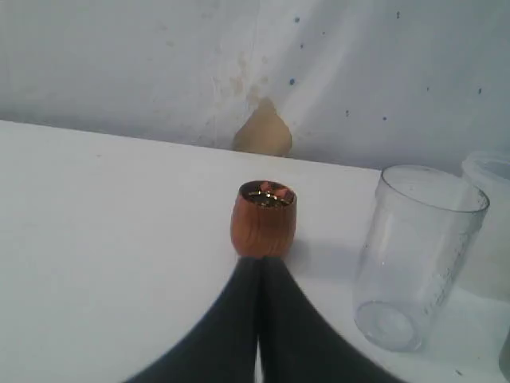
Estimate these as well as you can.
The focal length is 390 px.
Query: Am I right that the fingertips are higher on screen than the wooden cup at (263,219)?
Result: No
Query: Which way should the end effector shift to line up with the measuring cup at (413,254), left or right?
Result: Right
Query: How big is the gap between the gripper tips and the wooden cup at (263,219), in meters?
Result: About 0.286m
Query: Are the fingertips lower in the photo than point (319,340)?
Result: No
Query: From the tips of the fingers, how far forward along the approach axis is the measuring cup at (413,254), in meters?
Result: About 0.164m
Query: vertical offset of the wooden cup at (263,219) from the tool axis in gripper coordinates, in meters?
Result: 0.115m down
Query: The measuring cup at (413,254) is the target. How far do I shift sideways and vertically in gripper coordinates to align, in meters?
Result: 0.122m right / 0.094m down
